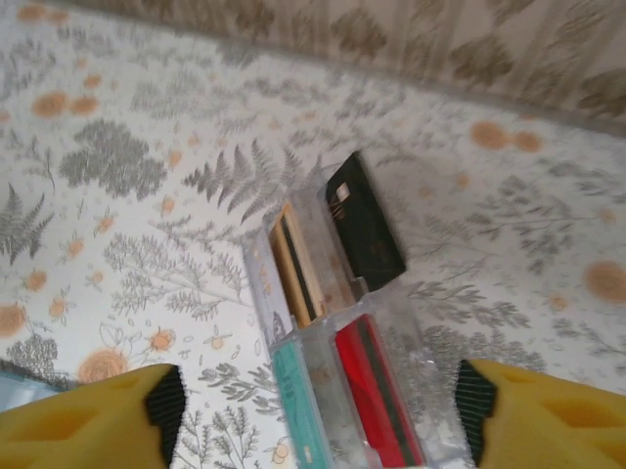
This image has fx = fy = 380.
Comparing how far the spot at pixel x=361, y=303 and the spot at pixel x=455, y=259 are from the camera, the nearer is the spot at pixel x=361, y=303.
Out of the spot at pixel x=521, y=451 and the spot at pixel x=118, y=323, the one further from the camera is the spot at pixel x=118, y=323.
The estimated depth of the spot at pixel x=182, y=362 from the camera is 318 millimetres.
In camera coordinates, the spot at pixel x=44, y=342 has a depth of 327 millimetres.
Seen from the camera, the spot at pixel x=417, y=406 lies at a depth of 297 millimetres.
